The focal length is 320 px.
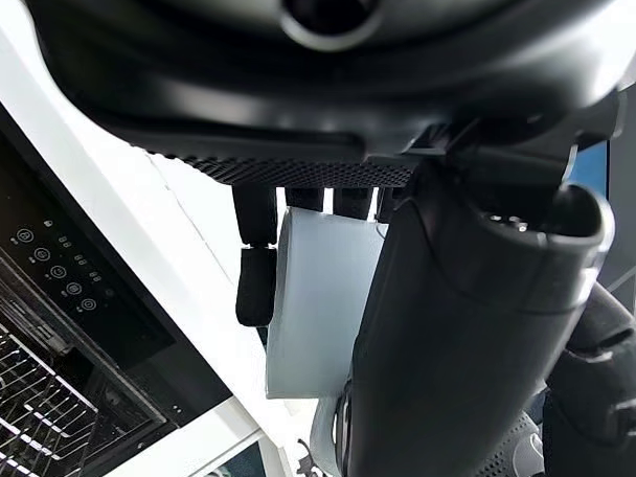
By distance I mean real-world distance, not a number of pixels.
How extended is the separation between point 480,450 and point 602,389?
0.259ft

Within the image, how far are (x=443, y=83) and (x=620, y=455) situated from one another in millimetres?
165

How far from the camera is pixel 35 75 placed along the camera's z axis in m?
0.324

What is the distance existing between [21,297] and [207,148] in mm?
480

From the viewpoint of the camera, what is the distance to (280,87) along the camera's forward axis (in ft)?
0.173

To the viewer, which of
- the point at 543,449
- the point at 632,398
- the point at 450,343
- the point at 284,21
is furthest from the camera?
the point at 543,449

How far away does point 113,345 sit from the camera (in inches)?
17.34

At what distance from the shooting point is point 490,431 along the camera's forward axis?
75 millimetres

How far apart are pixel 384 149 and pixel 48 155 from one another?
0.404m

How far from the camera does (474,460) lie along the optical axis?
8.0 cm

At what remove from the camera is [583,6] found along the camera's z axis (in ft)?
0.130

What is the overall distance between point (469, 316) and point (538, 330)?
0.014 m

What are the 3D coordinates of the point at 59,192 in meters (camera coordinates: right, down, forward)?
(-0.287, -0.050, 0.370)

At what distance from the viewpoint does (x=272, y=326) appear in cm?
13.5

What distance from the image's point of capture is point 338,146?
0.201ft

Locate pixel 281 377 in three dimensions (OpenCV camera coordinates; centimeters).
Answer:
(-1.5, 5.7, 12.9)

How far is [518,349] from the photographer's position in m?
0.066

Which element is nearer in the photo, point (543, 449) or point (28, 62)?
point (543, 449)

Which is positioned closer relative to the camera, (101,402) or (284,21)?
(284,21)

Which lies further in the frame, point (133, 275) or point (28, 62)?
point (133, 275)

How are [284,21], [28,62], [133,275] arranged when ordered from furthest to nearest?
[133,275]
[28,62]
[284,21]

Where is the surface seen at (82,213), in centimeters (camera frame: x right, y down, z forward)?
(-27.0, -2.8, 38.0)

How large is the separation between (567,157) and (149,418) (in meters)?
0.603
